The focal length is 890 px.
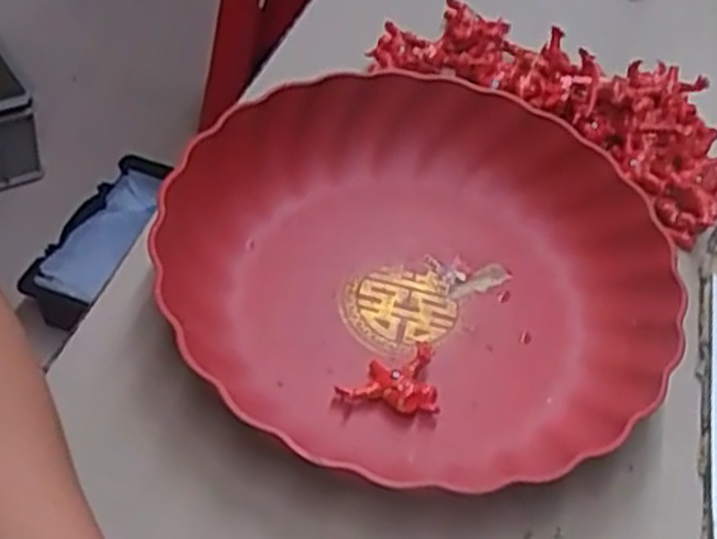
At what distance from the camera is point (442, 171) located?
51.4 centimetres

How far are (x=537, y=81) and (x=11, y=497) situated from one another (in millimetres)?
438

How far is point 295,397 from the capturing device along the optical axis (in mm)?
416

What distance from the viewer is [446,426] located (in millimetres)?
416

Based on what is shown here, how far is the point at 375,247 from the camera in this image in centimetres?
49.4

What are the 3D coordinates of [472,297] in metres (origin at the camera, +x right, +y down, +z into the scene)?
(0.060, 0.015, 0.470)

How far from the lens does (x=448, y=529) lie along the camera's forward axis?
383mm

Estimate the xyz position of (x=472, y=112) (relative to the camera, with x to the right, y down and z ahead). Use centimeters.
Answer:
(6.5, -9.0, 51.0)

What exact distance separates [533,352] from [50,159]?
73.96 inches

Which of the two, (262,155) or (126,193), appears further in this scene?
(126,193)

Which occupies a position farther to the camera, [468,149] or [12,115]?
[12,115]

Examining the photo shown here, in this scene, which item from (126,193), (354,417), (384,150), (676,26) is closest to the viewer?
(354,417)

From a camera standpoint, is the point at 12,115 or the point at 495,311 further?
the point at 12,115

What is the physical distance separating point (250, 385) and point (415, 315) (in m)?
0.095

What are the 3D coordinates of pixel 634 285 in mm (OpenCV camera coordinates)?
(143, 8, 458)

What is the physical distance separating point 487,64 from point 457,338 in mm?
239

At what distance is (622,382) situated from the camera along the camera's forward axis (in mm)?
420

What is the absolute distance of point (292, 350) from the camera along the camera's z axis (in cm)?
43.3

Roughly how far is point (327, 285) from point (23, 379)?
169 mm

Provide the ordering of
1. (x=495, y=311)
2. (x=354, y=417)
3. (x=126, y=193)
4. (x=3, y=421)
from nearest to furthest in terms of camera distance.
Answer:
1. (x=3, y=421)
2. (x=354, y=417)
3. (x=495, y=311)
4. (x=126, y=193)

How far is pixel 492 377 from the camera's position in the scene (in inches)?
17.18

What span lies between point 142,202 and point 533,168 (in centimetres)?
117.4

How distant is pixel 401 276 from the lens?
47.3cm
